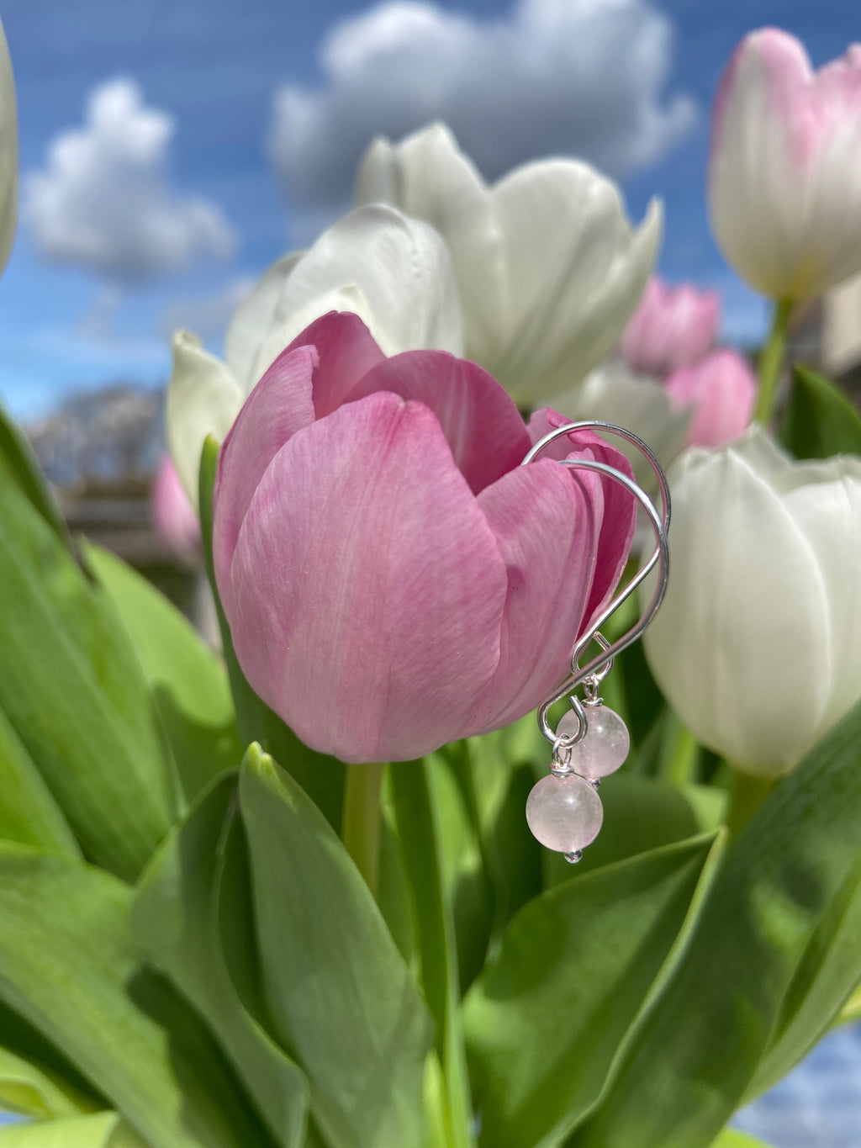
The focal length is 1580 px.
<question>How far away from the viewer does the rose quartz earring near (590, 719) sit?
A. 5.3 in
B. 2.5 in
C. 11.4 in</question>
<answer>A. 5.3 in</answer>
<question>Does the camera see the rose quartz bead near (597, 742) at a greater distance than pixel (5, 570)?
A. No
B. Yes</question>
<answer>A. No</answer>
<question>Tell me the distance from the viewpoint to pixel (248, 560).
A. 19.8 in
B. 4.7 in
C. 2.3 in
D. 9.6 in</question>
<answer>B. 4.7 in</answer>
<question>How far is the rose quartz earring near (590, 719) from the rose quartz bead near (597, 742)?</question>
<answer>0.1 in</answer>
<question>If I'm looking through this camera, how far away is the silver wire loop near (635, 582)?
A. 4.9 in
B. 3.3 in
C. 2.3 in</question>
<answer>A. 4.9 in</answer>
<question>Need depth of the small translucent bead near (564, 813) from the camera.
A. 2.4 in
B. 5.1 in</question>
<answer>B. 5.1 in</answer>
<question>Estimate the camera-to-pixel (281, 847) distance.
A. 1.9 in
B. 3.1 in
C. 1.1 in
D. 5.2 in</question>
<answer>D. 5.2 in</answer>
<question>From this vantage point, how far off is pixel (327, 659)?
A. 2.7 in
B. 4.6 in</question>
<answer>B. 4.6 in</answer>
